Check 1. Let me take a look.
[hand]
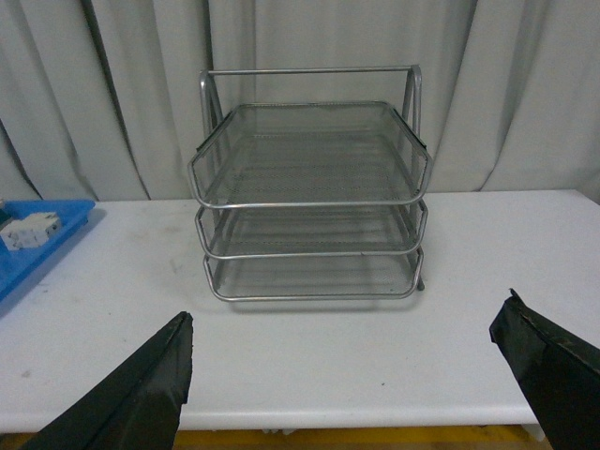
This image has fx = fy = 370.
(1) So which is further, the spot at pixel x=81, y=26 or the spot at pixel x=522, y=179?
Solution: the spot at pixel x=522, y=179
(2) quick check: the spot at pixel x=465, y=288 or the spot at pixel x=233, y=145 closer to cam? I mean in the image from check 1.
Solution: the spot at pixel x=465, y=288
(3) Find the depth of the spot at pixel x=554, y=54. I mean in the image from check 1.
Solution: ~574 millimetres
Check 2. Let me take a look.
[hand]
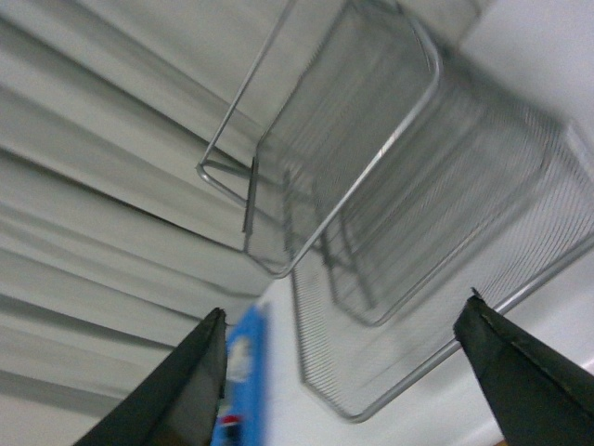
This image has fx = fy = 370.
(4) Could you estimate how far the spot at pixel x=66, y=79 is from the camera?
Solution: ~515 millimetres
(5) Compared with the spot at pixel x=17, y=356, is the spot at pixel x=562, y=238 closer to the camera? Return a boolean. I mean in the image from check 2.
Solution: true
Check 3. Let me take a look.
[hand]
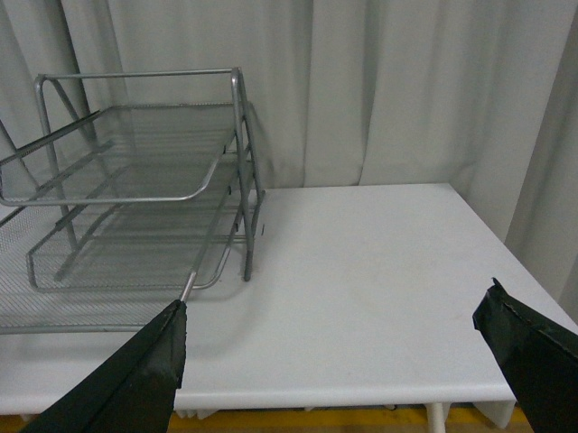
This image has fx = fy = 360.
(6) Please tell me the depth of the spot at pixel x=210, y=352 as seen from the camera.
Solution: ~405 millimetres
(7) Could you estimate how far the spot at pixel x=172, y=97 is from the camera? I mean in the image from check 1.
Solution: ~621 millimetres
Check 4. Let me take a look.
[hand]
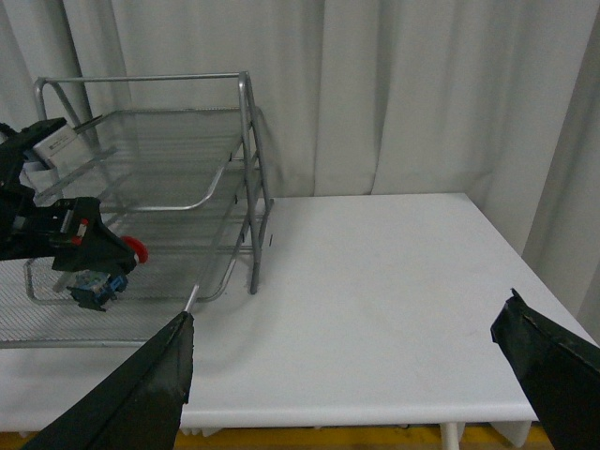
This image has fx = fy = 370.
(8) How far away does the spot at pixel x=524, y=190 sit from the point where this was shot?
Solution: ~658 millimetres
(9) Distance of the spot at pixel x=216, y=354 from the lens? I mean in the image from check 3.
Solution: ~403 millimetres
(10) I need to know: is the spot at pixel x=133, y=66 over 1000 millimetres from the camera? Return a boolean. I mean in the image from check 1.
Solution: false
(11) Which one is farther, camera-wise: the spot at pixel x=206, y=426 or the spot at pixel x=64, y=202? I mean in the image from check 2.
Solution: the spot at pixel x=64, y=202
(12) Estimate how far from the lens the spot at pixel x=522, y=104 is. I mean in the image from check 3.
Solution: ~599 millimetres
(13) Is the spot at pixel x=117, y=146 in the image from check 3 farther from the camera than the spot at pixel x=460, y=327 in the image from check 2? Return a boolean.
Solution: true
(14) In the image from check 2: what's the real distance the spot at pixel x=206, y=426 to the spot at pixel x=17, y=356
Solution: ~976 millimetres
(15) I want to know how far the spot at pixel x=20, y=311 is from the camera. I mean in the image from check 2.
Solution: ~750 millimetres
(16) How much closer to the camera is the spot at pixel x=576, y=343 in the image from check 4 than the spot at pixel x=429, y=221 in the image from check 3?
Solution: 543 millimetres
